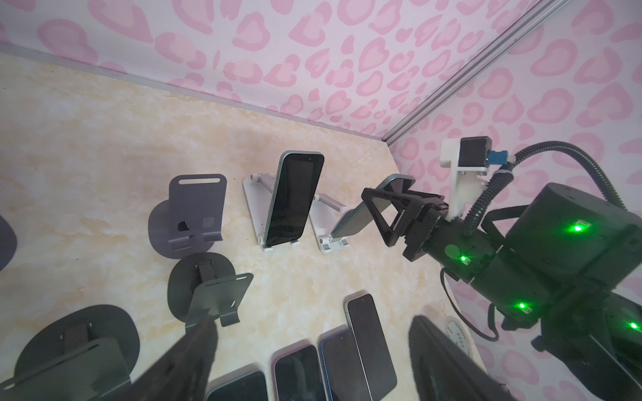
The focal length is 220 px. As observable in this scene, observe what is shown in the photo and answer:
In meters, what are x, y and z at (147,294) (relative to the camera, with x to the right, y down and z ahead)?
(-0.193, 0.104, 0.262)

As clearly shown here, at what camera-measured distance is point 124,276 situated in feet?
0.842

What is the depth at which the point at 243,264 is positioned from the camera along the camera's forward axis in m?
0.337

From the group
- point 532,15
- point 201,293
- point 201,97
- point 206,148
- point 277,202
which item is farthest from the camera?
point 532,15

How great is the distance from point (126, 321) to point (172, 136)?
0.248 meters

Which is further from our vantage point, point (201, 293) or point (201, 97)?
point (201, 97)

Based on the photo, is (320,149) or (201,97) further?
(320,149)

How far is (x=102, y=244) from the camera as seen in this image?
0.845 ft

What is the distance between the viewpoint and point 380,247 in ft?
1.739

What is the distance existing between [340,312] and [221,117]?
403mm

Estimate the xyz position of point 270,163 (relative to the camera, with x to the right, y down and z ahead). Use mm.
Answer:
(-86, -67, 447)

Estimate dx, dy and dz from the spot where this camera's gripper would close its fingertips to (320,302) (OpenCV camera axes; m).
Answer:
(0.012, 0.114, 0.289)

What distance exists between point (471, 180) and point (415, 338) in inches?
8.21

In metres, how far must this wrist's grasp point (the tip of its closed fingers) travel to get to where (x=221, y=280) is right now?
0.158

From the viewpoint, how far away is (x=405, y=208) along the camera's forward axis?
26.1cm

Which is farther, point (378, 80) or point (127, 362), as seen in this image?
point (378, 80)

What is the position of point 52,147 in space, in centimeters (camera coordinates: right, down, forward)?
(-31.3, -5.9, 26.8)

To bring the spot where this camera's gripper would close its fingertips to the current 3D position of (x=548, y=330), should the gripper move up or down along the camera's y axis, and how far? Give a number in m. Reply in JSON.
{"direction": "down", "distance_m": 0.054}

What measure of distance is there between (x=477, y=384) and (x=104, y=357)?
0.739ft

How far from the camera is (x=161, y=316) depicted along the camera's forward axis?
10.24 inches

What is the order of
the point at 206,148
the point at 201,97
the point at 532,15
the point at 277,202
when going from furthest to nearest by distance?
the point at 532,15 > the point at 201,97 > the point at 206,148 > the point at 277,202

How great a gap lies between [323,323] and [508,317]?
0.247 meters

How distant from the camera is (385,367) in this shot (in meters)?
0.393

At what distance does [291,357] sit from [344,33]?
529mm

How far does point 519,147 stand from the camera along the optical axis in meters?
0.546

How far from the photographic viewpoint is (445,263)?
0.256m

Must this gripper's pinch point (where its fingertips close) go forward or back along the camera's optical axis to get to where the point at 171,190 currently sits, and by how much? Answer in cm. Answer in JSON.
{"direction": "forward", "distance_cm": 13.0}
